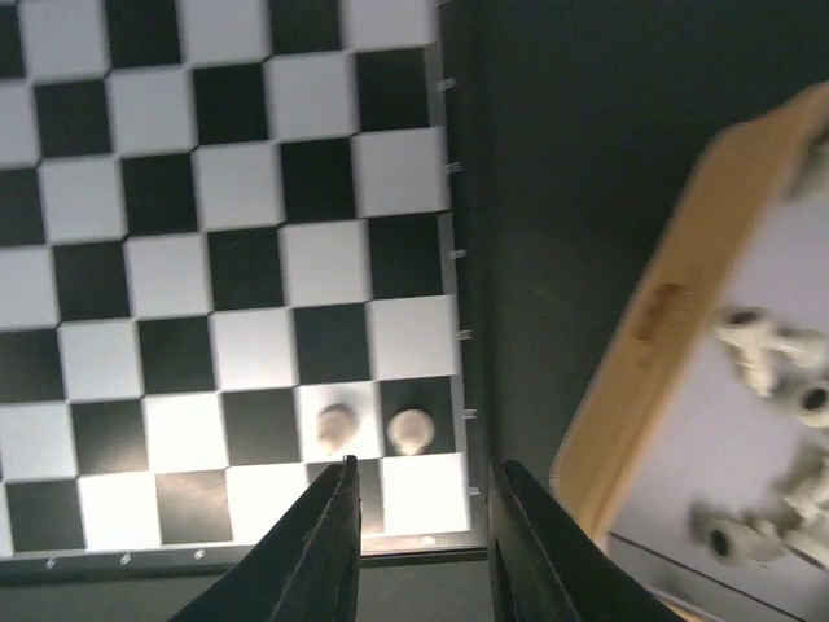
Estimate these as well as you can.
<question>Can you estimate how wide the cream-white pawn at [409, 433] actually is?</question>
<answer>1.8 cm</answer>
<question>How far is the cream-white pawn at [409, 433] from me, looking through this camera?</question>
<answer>19.7 cm</answer>
